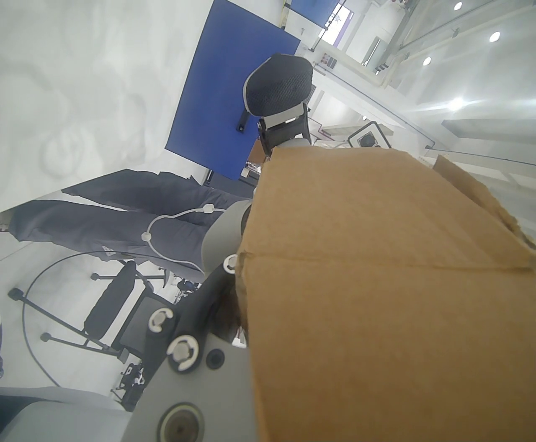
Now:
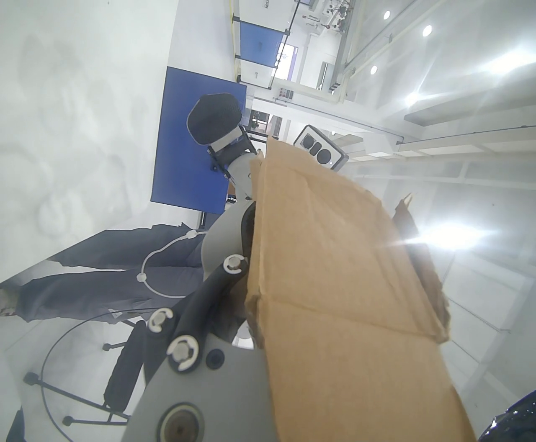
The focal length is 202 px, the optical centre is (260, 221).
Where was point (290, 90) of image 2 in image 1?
[334, 58]
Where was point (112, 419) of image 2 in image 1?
[88, 344]
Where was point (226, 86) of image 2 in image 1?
[275, 35]
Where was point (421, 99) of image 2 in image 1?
[467, 108]
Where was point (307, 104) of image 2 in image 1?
[348, 79]
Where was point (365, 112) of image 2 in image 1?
[405, 105]
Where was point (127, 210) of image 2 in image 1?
[141, 158]
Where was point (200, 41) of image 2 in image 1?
out of view
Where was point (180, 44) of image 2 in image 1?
out of view
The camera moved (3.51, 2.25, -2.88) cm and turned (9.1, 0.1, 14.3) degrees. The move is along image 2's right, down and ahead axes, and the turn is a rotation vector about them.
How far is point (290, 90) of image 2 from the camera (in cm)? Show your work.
In image 1: (334, 58)
Lens distortion: too large to triangulate
Estimated depth ≈ 564.6 cm
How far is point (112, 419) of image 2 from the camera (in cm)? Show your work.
In image 1: (88, 344)
Lens distortion: too large to triangulate
Estimated depth ≈ 110.9 cm
